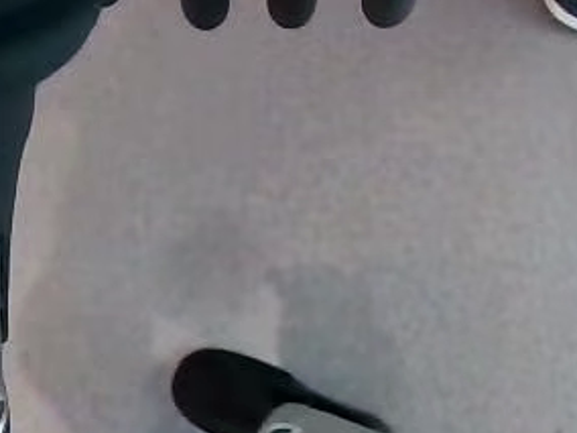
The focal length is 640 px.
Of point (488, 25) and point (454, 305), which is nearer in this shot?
point (454, 305)

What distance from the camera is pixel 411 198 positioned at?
2.096ft

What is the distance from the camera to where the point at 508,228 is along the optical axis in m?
0.634

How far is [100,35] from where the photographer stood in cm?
67.2

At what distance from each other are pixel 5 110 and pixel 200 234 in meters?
0.557

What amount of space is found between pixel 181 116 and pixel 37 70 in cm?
59.4

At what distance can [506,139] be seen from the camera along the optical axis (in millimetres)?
655

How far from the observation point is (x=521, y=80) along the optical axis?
0.670 metres

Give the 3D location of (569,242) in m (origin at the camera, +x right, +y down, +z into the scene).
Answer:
(0.260, 0.022, 0.632)

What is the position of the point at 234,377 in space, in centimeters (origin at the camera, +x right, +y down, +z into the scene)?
(-4.9, 14.1, 58.4)

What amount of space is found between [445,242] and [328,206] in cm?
11.5

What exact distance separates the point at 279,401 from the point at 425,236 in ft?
0.680

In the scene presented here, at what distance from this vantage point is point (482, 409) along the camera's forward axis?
59.8cm

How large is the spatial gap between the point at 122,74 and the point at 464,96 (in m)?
0.356

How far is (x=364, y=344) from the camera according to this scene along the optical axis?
60.7 centimetres

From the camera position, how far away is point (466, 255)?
62.7cm

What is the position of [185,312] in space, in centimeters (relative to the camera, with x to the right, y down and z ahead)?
(-9.7, 8.9, 60.8)

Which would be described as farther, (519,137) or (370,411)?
(519,137)

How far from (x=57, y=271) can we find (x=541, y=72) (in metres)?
0.524

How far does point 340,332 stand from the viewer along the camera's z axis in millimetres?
609
